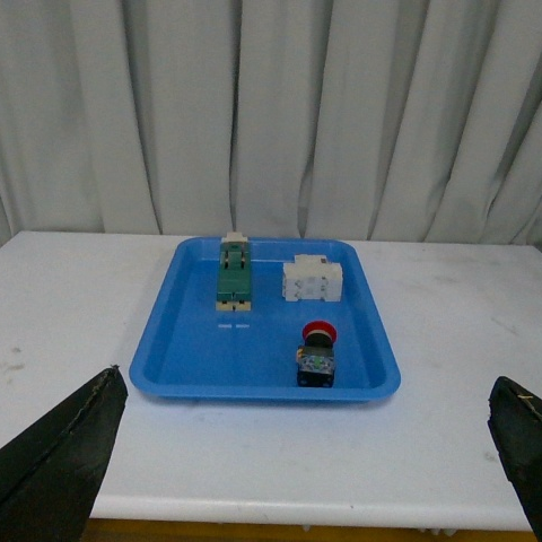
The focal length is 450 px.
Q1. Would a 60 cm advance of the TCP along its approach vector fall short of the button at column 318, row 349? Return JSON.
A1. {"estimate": false}

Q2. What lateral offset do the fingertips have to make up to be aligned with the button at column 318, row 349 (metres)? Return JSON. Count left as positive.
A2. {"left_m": -0.052}

